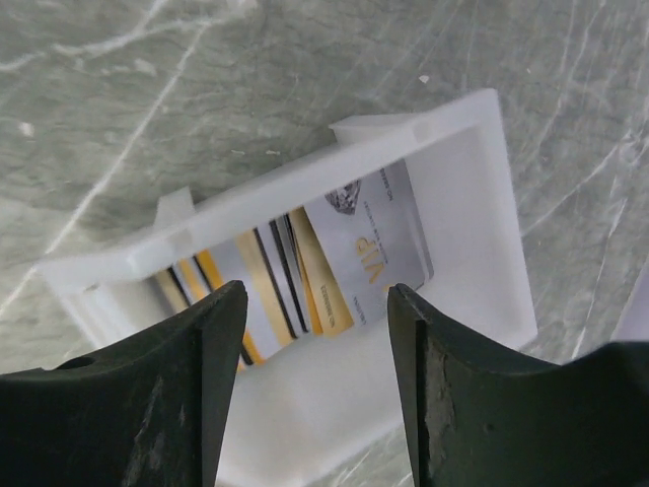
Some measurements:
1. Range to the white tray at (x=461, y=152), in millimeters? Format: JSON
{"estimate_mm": 168}
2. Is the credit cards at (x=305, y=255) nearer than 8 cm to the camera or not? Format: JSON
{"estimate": false}
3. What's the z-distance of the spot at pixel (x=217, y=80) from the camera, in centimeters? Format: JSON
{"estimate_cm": 18.4}
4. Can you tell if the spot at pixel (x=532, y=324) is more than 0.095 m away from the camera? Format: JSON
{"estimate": true}
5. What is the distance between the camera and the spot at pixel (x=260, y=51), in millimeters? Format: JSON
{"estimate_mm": 187}
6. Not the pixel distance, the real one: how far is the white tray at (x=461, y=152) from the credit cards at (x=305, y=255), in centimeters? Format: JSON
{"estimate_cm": 8.6}
